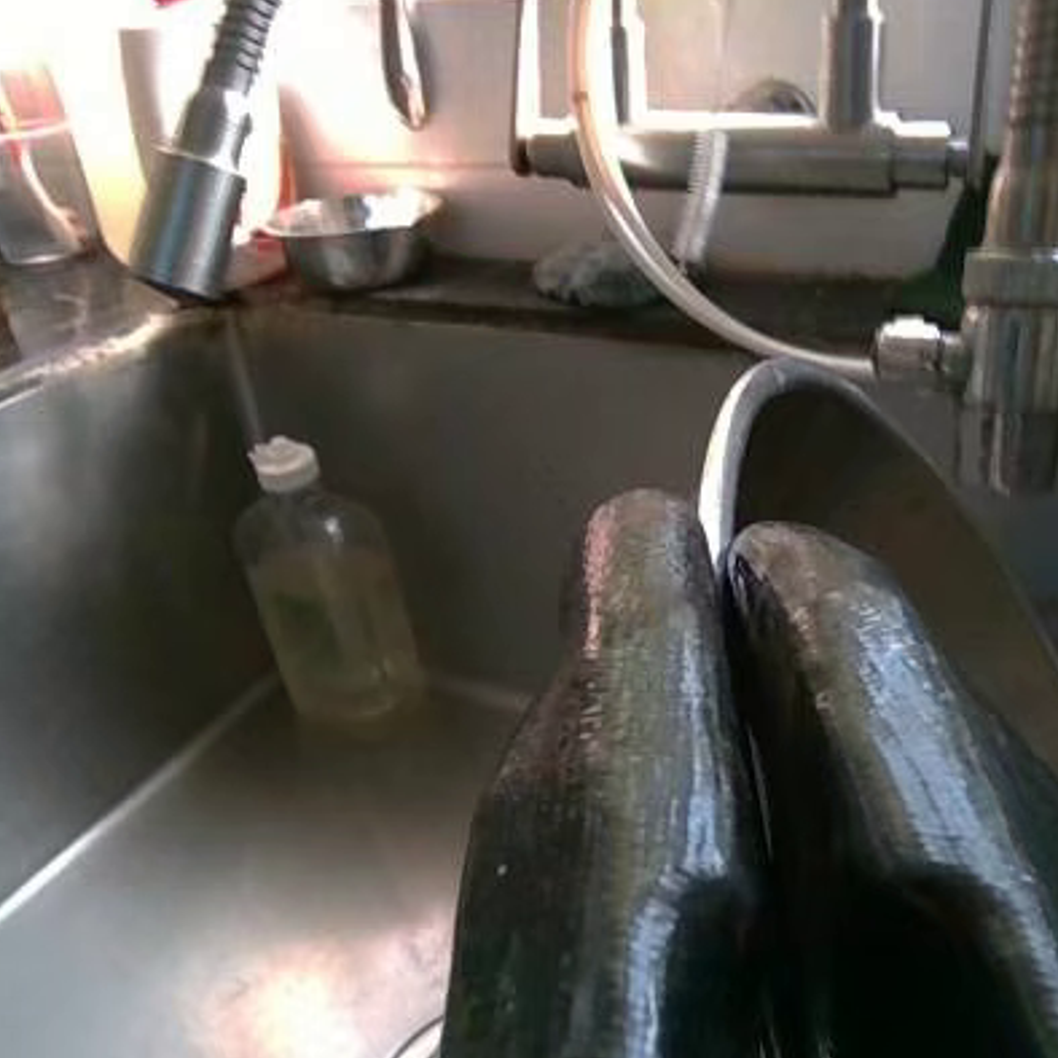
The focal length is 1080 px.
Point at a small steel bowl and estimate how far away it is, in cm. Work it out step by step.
Pixel: (347, 243)
Edge pixels: (286, 251), (424, 234)
Apparent size = √((424 - 286)² + (251 - 234)²) = 139 px
Real size ≈ 6.8 cm
Distance = focal length · real size / apparent size = 1080 · 6.8 / 139 = 52.8 cm
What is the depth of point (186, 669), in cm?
55.5
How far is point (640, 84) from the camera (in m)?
0.430
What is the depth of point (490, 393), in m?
0.496
